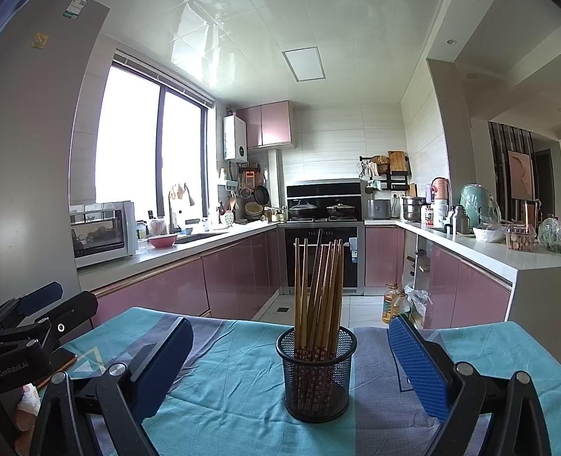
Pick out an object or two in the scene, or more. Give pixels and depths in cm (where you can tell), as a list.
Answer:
- black mesh holder [315, 376]
- chopsticks [318, 295]: 27.9 cm

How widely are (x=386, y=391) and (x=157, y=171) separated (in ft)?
6.517

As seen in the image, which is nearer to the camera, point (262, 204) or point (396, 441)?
point (396, 441)

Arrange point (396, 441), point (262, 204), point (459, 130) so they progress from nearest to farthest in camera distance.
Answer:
point (396, 441), point (459, 130), point (262, 204)

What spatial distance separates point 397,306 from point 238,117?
2453mm

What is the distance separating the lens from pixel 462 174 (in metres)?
1.386

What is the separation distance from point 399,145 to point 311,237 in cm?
159.7

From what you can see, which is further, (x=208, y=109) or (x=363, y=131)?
(x=363, y=131)

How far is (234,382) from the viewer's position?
0.284m

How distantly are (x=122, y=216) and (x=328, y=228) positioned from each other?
189.4 cm

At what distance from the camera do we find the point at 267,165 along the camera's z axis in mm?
2986

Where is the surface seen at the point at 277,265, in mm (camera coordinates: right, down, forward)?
(-36, 388, 2519)

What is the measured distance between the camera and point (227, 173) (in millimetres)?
2524

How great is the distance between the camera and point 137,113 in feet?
4.760

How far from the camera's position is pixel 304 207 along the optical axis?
8.546ft

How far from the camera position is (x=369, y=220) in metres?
2.301

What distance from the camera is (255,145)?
9.066 ft

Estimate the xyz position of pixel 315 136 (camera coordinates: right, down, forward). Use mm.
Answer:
(421, -1139, 2844)
